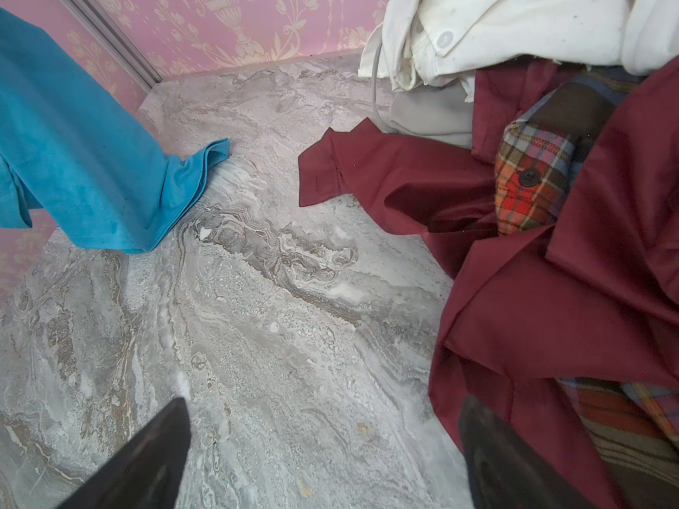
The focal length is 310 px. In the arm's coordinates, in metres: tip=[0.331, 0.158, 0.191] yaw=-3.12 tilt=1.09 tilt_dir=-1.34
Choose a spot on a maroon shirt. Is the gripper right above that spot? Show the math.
Maroon shirt: pixel (595, 253)
Where the gripper would land: (406, 436)
Error right in the image ≈ 0.129 m
Error up in the image ≈ 0.075 m
Image right, in the arm's axes = (cos(yaw), sin(yaw)) = (cos(-3.12), sin(-3.12)) = (-1.000, -0.022)
Image up, in the arm's axes = (-sin(yaw), cos(yaw)) = (0.022, -1.000)
Move = error right · image right + error up · image up = 0.129 · (-1.000, -0.022) + 0.075 · (0.022, -1.000) = (-0.127, -0.078) m
Goal = tip + move = (0.331, 0.158) + (-0.127, -0.078) = (0.204, 0.080) m
Distance to move = √((-0.127)² + (-0.078)²) = 0.149 m
Lined up (within 0.02 m)? 0.149 ≥ 0.02, so no
